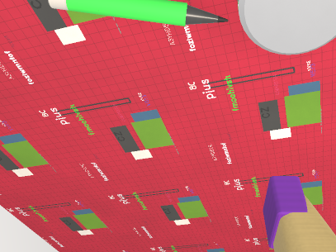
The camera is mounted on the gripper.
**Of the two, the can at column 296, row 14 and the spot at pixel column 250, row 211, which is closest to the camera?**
The can at column 296, row 14

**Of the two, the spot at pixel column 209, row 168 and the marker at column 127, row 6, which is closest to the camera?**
The marker at column 127, row 6

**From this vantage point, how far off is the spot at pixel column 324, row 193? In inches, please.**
17.6in

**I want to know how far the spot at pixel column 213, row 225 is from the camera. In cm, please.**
53.3cm

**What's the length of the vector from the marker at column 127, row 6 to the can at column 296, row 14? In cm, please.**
12.6cm

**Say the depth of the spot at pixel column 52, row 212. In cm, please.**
54.5cm

